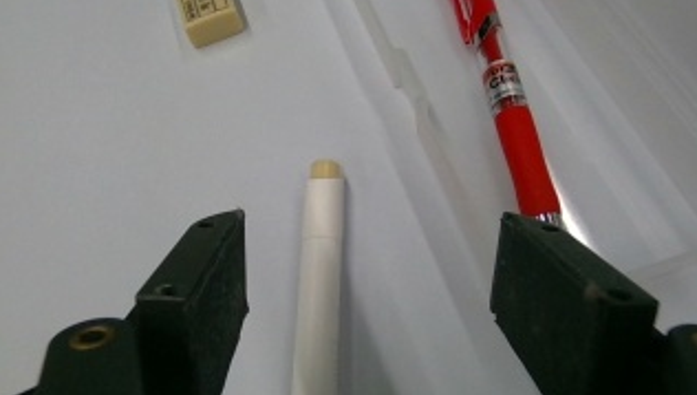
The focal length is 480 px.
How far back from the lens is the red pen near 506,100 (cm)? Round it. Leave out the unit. 16
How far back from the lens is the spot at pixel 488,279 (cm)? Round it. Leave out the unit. 15
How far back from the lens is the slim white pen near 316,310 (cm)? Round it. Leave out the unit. 14
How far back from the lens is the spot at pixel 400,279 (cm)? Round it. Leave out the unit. 15
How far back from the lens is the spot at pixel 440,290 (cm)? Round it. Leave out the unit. 15
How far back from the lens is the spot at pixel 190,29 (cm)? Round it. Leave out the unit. 19
